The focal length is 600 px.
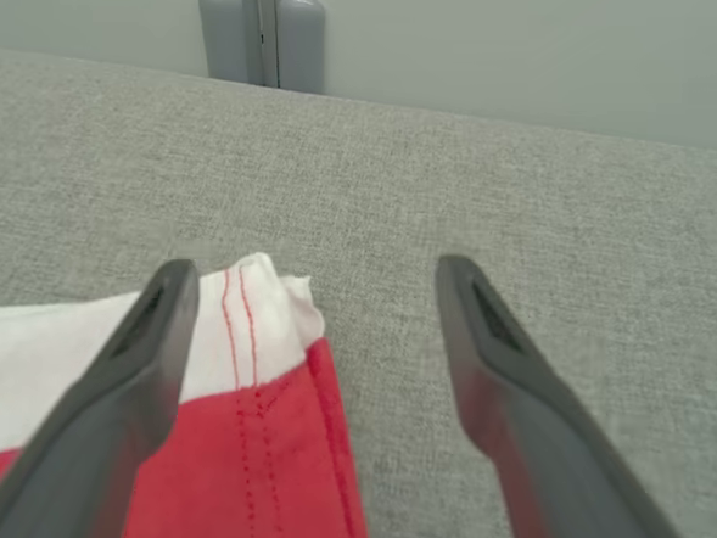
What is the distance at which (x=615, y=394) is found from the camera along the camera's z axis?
15.8cm

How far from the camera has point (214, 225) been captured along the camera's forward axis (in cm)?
17.8

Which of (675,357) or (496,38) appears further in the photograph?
(496,38)

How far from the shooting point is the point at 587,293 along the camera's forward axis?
177mm

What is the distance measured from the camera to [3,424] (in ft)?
0.432

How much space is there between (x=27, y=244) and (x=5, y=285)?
15 mm

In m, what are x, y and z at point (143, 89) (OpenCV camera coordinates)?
(-0.083, -0.070, 0.222)

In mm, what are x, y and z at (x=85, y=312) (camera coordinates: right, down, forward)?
(-71, 11, 151)

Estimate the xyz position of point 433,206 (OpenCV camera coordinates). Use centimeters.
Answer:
(2.4, -2.0, 19.4)

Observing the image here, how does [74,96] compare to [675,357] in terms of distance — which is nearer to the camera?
[675,357]

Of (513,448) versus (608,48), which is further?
(608,48)

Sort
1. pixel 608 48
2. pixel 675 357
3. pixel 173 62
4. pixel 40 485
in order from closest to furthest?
pixel 40 485 < pixel 675 357 < pixel 608 48 < pixel 173 62

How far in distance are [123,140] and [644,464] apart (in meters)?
0.180

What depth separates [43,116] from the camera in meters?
0.205

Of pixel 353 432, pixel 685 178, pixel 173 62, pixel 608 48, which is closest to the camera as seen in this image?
pixel 353 432

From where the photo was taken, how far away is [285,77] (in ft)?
1.773

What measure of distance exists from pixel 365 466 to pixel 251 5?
0.449 meters

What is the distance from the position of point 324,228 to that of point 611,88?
0.409 m

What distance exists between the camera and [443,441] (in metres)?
0.145

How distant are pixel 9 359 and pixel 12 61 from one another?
14.9 centimetres

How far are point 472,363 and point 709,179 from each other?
0.171 metres

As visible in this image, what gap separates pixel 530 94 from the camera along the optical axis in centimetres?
51.8

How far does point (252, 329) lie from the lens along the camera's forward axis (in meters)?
0.151
